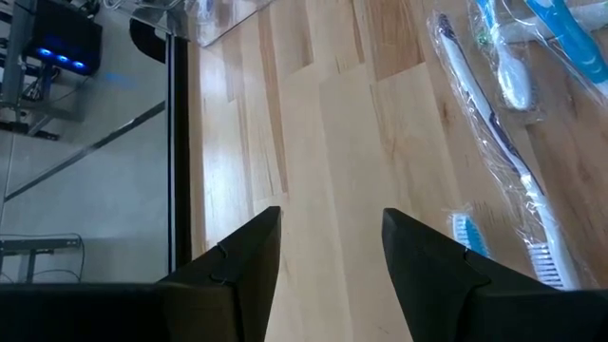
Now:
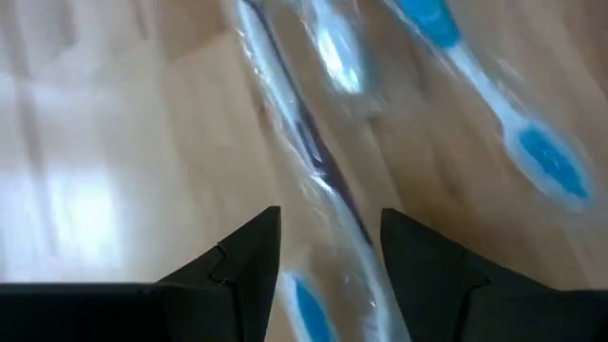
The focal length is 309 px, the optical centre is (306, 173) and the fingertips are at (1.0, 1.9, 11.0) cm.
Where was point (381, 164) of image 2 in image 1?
[532, 156]
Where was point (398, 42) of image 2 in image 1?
[557, 79]
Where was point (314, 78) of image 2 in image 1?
[492, 96]
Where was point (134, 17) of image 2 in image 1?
[355, 48]
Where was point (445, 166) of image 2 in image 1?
[582, 160]
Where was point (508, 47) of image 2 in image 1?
out of view
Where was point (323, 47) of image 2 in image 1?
[502, 78]
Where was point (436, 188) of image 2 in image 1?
[575, 175]
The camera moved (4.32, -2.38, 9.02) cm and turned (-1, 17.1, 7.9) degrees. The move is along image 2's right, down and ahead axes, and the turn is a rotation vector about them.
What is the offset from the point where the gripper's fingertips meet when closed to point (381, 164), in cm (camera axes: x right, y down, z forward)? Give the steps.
Match in image 1: (532, 156)
Lens distortion: small
With the camera's turn undone = (532, 156) rotated by (1, -17.1, -7.9) degrees = (409, 133)
Shift in y = 133 - 164 = -31 px
Pixels from centre = 133 - 173 = -40 px
Depth = (focal length * move down - pixels from centre * move ahead) / shift = (309 * (-2.38) - (-40) * 9.02) / (-31) = (-735.42 - (-360.8)) / (-31) = -374.62 / (-31) = 12.1 cm
Right of the camera = (x - centre x) * depth / focal length = (381 - 306) * 12.1 / 309 = 2.9 cm
Down from the camera = (y - centre y) * depth / focal length = (164 - 173) * 12.1 / 309 = -0.4 cm
Offset = (right, down, depth) - fingertips = (2.9, -0.4, 12.1) - (1.0, 1.9, 11.0) = (1.9, -2.3, 1.1) cm
Between the fingers? no
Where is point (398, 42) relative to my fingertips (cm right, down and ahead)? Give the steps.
Match in image 1: (557, 79)
Lens distortion: small, but there's too little parallax to triangulate reliably
Estimated depth ≈ 12.2 cm
Right of the camera = (x - centre x) * depth / focal length = (398 - 306) * 12.2 / 309 = 3.6 cm
Down from the camera = (y - centre y) * depth / focal length = (42 - 173) * 12.2 / 309 = -5.2 cm
Offset = (right, down, depth) - fingertips = (3.6, -5.2, 12.2) - (1.0, 1.9, 11.0) = (2.6, -7.1, 1.2) cm
Between the fingers? no
